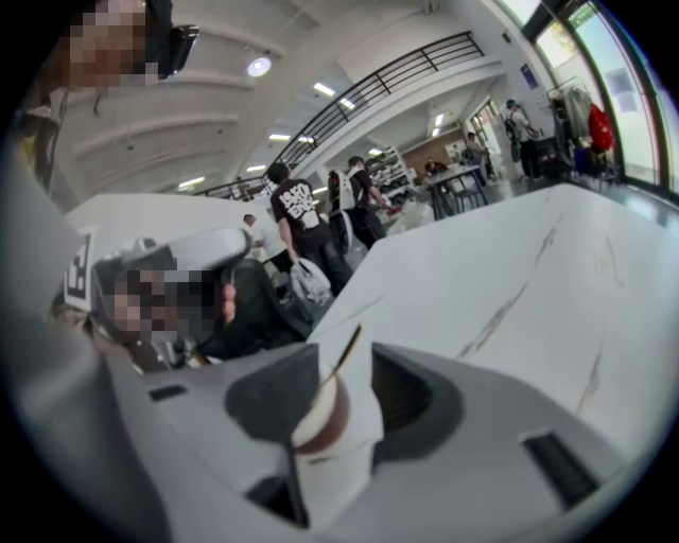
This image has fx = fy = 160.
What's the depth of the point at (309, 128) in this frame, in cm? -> Around 398.1 cm.
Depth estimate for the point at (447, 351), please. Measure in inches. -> Around 5.6 in.
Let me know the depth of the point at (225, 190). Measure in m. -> Around 4.540 m.
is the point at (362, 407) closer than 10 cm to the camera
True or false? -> False.
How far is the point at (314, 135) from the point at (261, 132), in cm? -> Around 202.0 cm.
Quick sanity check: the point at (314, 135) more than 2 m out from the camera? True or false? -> True.
